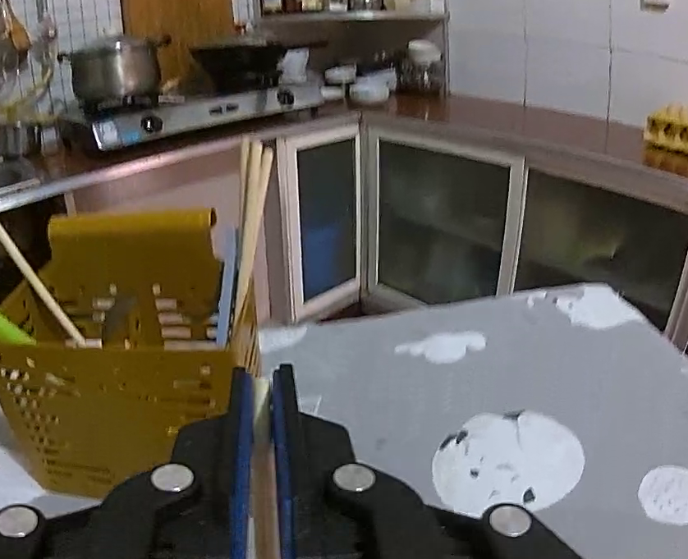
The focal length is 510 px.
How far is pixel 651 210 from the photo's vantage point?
3.296 feet

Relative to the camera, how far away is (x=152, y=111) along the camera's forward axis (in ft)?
3.639

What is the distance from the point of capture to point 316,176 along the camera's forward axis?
1.466 metres

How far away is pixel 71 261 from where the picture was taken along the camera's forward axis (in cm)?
28.0

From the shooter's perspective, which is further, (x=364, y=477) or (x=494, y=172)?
(x=494, y=172)

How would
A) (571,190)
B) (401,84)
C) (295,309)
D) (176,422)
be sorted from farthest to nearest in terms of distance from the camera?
(401,84) > (295,309) > (571,190) > (176,422)

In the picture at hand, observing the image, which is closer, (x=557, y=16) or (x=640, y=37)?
(x=640, y=37)

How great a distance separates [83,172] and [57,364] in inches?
35.13

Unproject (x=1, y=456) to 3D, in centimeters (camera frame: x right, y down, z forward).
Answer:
(-24.4, 13.7, 29.3)

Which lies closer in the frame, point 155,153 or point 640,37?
point 155,153

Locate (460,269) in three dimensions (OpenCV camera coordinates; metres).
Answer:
(0.351, -0.027, 1.501)

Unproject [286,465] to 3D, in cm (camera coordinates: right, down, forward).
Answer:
(-1.0, 3.5, 9.0)

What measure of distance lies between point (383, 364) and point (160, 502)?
1.142 feet

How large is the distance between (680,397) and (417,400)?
0.238 meters

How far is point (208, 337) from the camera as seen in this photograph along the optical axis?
311 mm

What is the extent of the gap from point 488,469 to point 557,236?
105.0 cm

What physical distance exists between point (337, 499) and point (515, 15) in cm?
188.0

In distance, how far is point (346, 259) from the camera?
1.693 metres

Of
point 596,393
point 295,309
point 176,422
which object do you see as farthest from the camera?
point 295,309

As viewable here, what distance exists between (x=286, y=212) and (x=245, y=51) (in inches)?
18.97

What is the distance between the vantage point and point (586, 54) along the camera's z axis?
1442mm

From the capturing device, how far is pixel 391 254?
1.674m

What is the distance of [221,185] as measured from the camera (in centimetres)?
129.5
